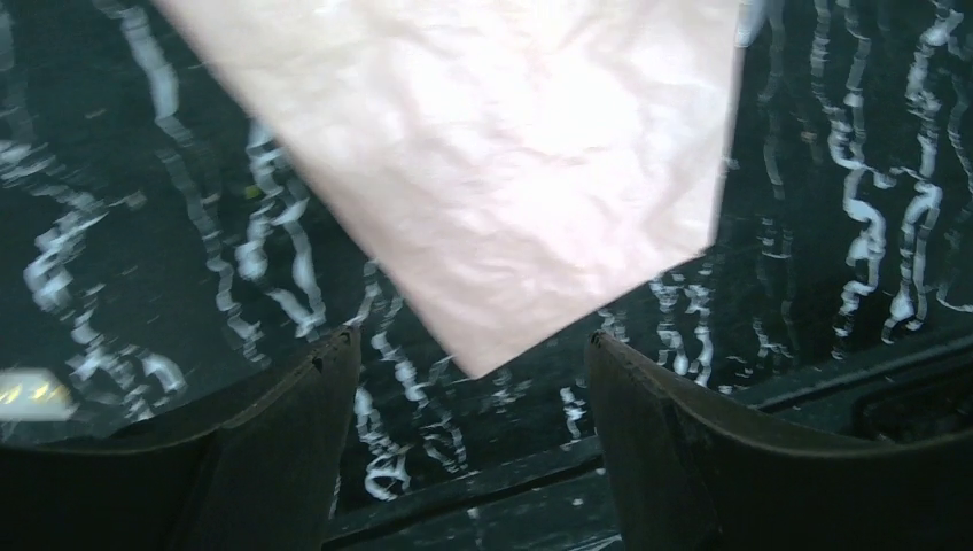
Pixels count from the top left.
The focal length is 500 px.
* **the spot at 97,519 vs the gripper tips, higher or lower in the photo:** lower
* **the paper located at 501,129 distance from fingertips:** 4.9 in
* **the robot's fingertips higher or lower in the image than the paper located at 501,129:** lower
